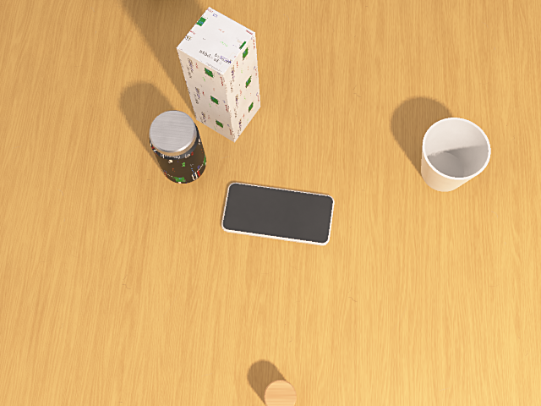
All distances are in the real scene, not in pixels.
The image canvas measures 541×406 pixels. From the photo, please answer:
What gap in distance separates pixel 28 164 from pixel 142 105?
187mm

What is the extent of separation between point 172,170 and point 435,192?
14.63 inches

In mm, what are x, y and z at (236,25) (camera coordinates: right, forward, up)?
(-42, 830, 216)

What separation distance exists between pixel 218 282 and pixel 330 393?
0.209 metres

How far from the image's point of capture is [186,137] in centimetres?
87.5

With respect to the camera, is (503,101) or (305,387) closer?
(305,387)

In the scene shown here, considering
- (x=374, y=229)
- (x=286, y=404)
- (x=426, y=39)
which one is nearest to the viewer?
(x=286, y=404)

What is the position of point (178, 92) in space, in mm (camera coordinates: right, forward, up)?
(-138, 1024, 166)

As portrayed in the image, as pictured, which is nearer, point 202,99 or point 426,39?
point 202,99

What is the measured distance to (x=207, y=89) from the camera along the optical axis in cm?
87.8

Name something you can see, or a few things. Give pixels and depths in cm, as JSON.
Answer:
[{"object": "cup", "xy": [453, 153], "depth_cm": 97.5}, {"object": "box", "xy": [221, 73], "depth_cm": 80.9}]

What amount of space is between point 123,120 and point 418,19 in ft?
1.573

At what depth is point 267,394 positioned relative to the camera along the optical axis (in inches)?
32.73

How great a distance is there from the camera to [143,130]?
1.005 meters

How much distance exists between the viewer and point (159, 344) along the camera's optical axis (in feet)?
2.961

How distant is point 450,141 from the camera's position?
956mm

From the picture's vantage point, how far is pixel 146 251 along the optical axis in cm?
94.5

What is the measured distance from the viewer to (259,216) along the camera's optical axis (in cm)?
94.9
